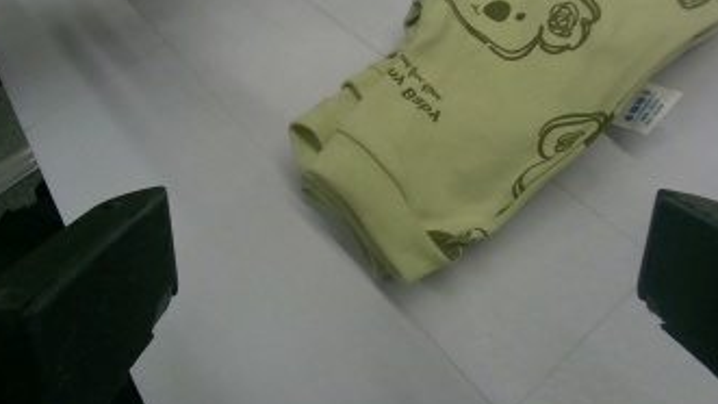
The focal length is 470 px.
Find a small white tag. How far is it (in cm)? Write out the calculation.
Location: (643, 109)
Opposite edges: (629, 129), (665, 88)
Size in the image = sqrt((665 - 629)**2 + (129 - 88)**2) = 55 px
True size ~ 2.5 cm
Distance = focal length * true size / size in the image = 470 * 2.5 / 55 = 21.4 cm
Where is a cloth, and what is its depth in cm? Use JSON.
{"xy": [510, 98], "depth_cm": 21.9}
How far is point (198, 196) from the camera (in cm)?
25.0
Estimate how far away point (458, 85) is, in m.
0.224
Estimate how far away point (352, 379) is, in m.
0.189
